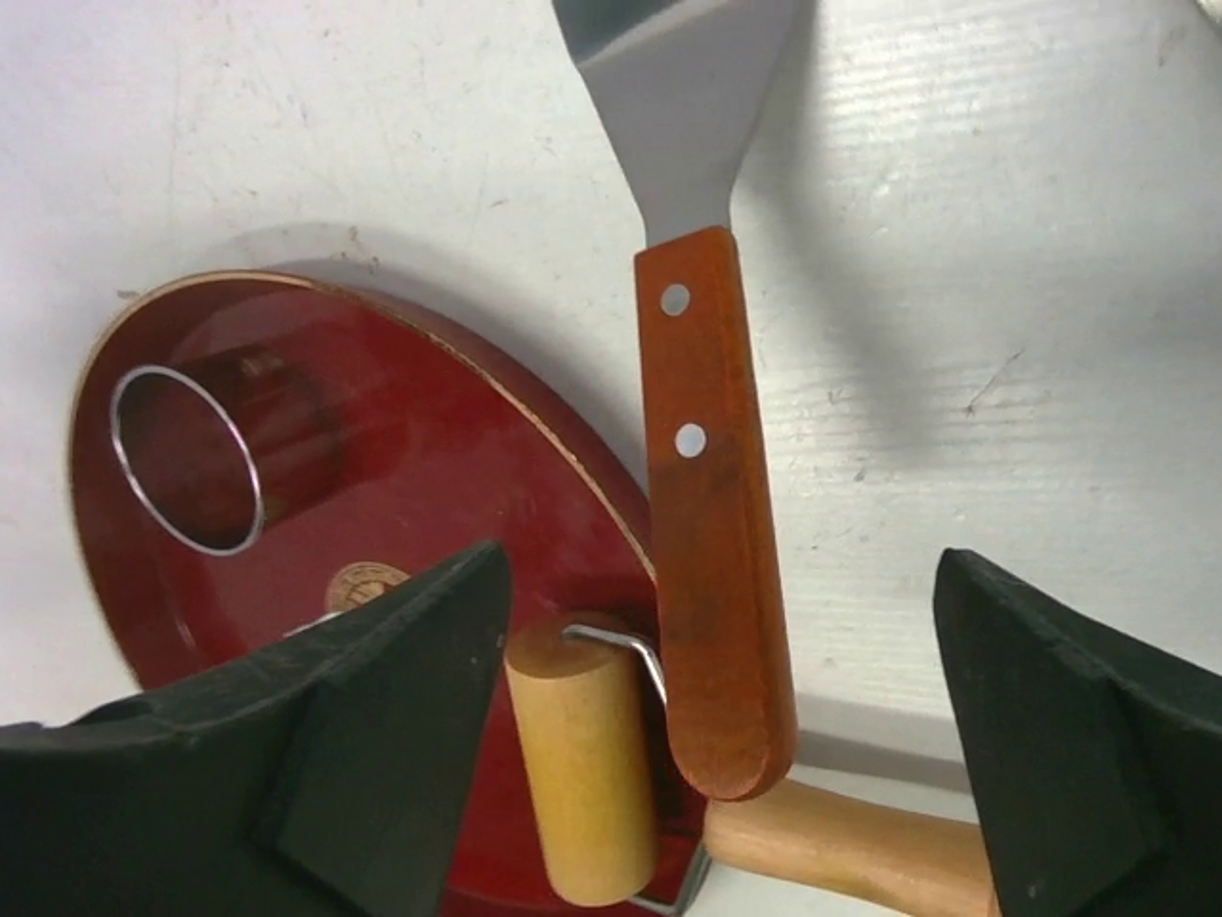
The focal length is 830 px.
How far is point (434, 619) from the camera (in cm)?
11.6
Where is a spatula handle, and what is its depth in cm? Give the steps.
Position in the image: (722, 629)
Edge pixels: (685, 236), (739, 797)
Apparent size = √((739 - 685)² + (797 - 236)²) = 564 px
True size ≈ 11.1 cm
Depth = focal length × true size / apparent size = 830 × 11.1 / 564 = 16.3 cm
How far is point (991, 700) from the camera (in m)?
0.12
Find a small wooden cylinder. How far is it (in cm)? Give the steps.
Position in the image: (571, 677)
Edge pixels: (526, 770), (644, 749)
Apparent size = √((644 - 526)² + (770 - 749)²) = 120 px
True size ≈ 4.0 cm
Depth = focal length × true size / apparent size = 830 × 4.0 / 120 = 27.7 cm
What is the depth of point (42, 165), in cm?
31.0
